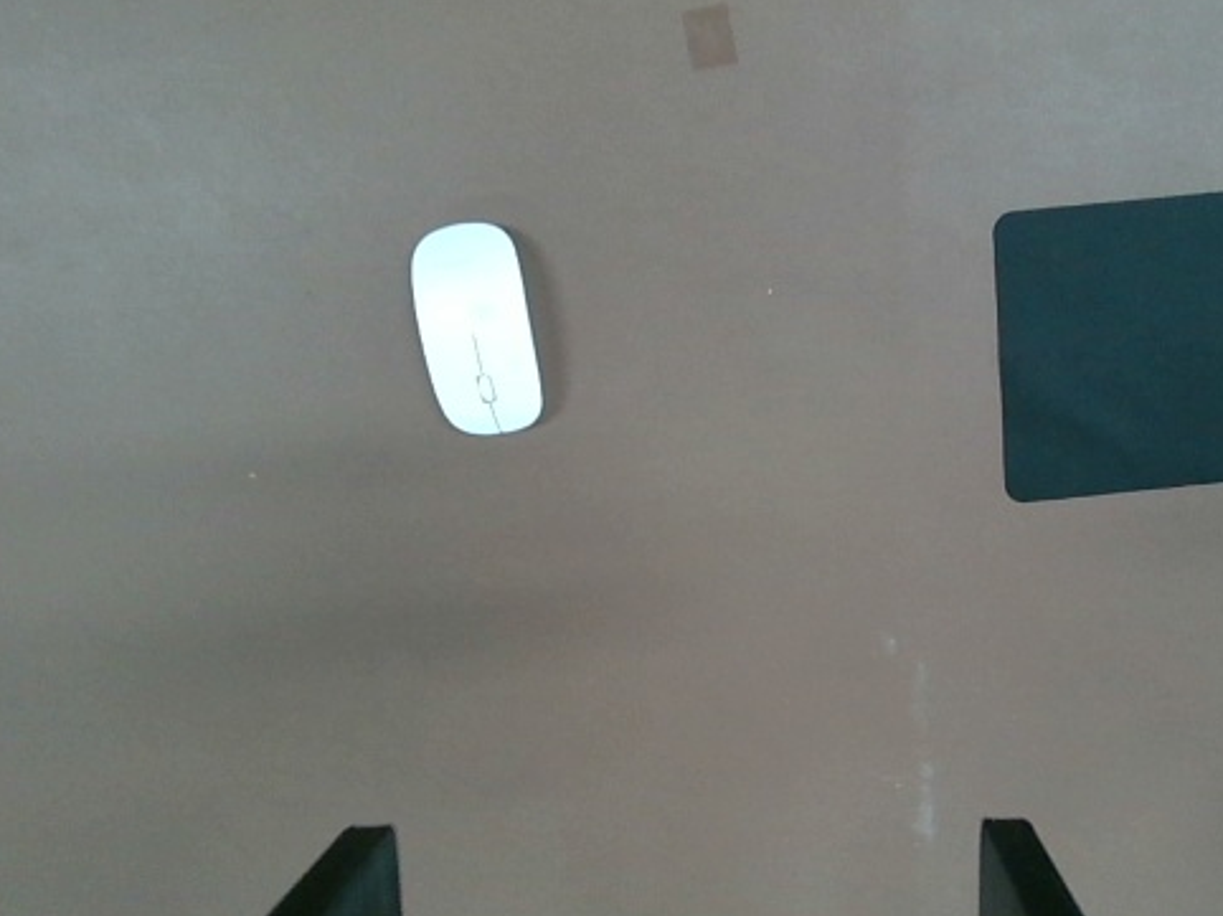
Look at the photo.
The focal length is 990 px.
The length of the white mouse is what?
=> 11.2 centimeters.
Determine the physical width of the white mouse.
=> 6.0 centimeters.
distance camera the white mouse
=> 53.0 centimeters.
